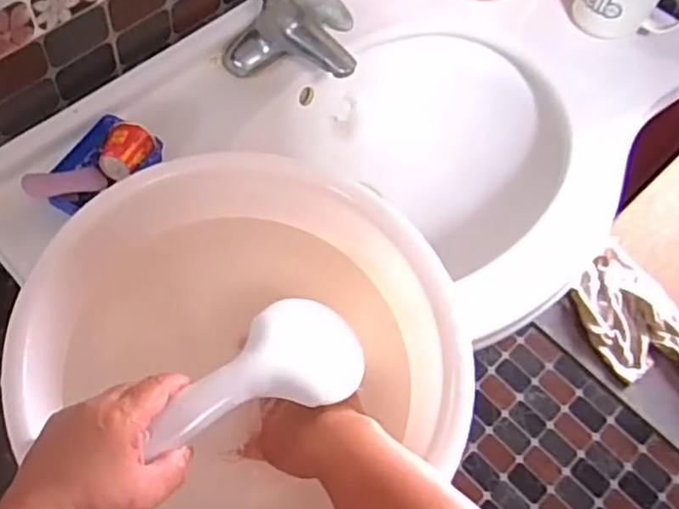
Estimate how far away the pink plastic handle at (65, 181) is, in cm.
66.1
